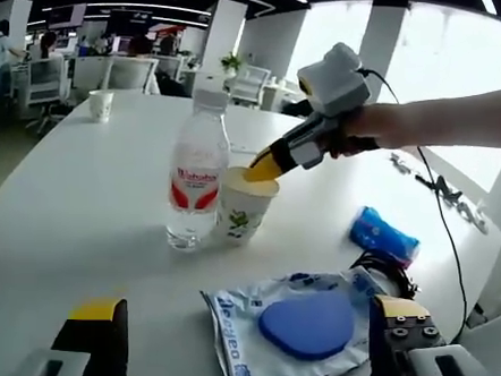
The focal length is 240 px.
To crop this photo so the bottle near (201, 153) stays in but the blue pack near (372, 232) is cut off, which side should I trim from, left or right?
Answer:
right
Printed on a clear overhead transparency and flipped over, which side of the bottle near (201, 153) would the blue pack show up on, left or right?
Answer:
left
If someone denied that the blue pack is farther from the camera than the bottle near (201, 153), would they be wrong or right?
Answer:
wrong
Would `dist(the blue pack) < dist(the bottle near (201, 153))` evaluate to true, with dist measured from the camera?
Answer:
no
